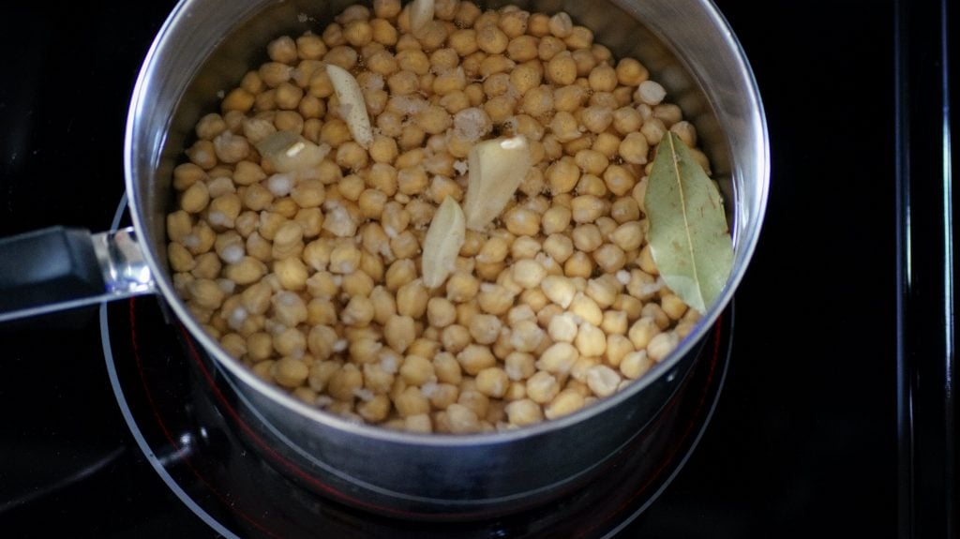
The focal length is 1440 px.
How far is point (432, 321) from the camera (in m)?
0.45
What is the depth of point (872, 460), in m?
0.47
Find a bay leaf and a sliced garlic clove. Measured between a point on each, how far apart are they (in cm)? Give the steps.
Bay leaf: pixel (686, 226), depth ≈ 45.7 cm
Sliced garlic clove: pixel (493, 177), depth ≈ 45.6 cm
Offset in the image plane ≈ 6.3 cm
Depth offset = 45.7 - 45.6 = 0.1 cm
Straight-line distance = sqrt(offset in the image plane^2 + depth offset^2) = sqrt(6.3^2 + 0.1^2) = 6.3 cm
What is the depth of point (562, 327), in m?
0.45
